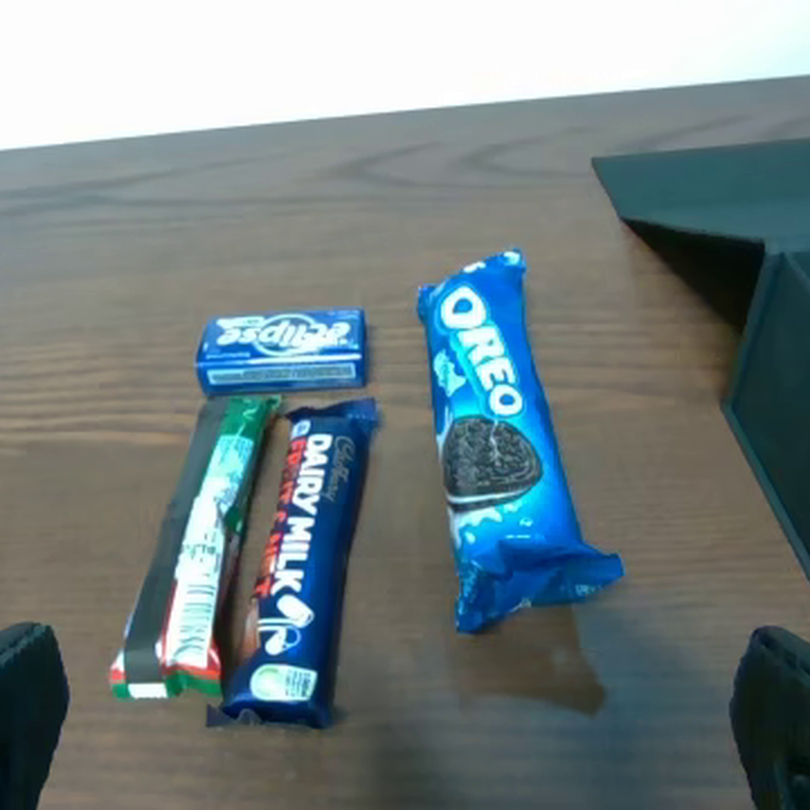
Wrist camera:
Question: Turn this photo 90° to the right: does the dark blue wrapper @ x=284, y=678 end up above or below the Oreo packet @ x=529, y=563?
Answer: above

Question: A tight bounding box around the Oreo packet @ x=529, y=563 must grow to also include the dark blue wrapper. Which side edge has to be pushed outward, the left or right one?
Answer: left

